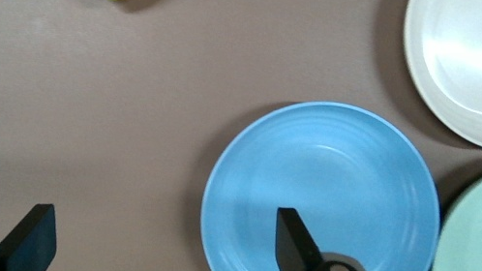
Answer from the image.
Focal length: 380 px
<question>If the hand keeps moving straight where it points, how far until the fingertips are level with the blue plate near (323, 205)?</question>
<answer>~0.158 meters</answer>
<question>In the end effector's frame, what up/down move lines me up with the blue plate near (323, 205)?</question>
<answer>0.059 meters down</answer>
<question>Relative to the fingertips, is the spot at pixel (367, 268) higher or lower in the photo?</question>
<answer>lower</answer>
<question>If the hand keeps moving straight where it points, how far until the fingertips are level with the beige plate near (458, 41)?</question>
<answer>~0.165 meters</answer>
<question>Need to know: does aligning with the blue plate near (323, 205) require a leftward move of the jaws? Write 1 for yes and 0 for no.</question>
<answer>0</answer>
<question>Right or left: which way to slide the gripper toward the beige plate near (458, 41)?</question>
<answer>right</answer>
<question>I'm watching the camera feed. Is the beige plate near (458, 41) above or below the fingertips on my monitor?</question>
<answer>above</answer>
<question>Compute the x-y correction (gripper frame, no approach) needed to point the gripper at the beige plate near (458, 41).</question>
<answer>0.242 meters to the right, 0.085 meters up</answer>
